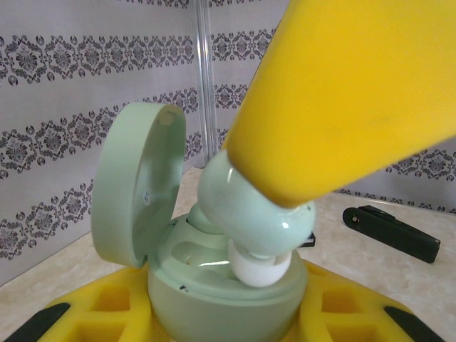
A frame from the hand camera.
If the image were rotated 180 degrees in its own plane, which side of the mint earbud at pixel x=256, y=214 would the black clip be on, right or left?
left
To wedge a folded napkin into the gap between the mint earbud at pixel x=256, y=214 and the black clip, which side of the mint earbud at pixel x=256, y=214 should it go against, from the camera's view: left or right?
right
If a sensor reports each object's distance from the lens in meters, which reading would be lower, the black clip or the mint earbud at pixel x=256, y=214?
the mint earbud
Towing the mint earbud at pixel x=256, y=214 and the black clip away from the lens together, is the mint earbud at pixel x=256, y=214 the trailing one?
yes
